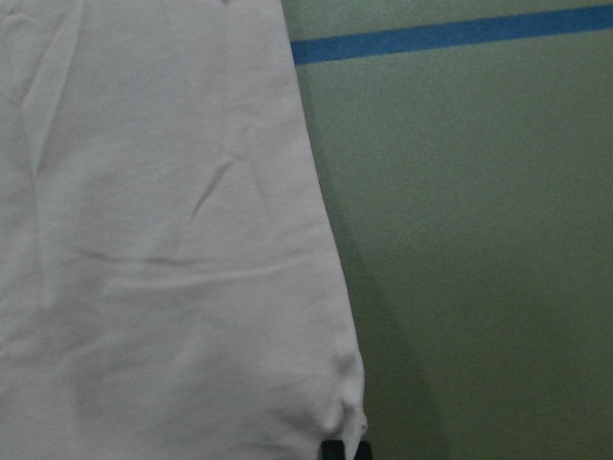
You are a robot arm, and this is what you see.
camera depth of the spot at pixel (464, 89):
7 inches.
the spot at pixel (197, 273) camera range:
6 inches.
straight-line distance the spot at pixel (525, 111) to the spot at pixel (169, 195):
6 inches.
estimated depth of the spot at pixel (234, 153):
7 inches.
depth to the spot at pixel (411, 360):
6 inches.
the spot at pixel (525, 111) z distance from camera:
7 inches.
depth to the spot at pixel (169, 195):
7 inches.
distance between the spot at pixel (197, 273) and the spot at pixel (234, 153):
2 inches.
